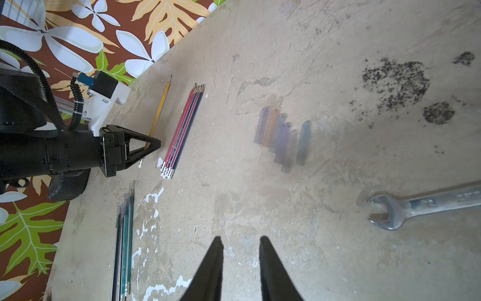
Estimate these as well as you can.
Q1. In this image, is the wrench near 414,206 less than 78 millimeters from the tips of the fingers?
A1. No.

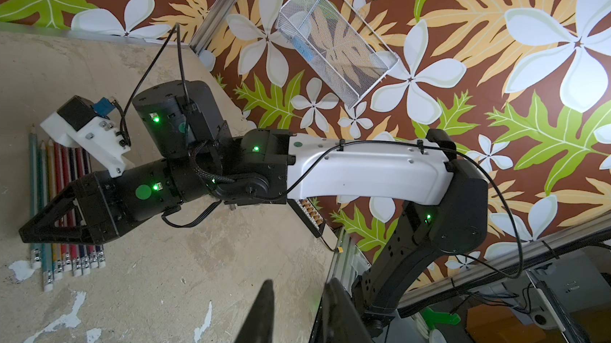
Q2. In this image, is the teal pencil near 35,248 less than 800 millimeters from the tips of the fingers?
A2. Yes.

